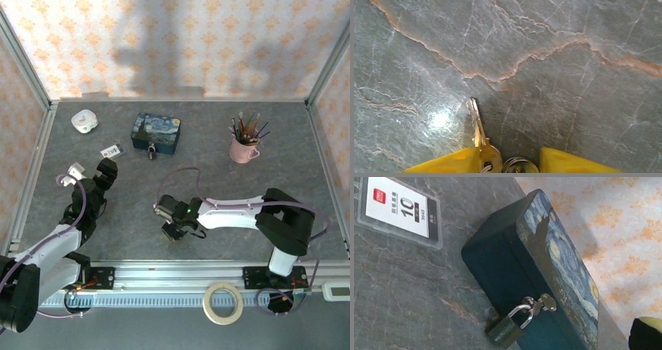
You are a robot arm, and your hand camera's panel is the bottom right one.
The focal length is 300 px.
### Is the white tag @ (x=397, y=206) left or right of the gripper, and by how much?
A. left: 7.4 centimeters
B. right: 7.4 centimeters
A.

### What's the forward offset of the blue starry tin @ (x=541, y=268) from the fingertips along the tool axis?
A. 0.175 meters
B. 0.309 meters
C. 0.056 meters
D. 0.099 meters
A.

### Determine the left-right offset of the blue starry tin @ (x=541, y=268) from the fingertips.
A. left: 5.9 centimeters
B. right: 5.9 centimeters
B.

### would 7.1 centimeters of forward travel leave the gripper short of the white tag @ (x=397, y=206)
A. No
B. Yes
B.

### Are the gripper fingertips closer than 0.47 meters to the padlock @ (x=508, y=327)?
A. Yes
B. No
A.

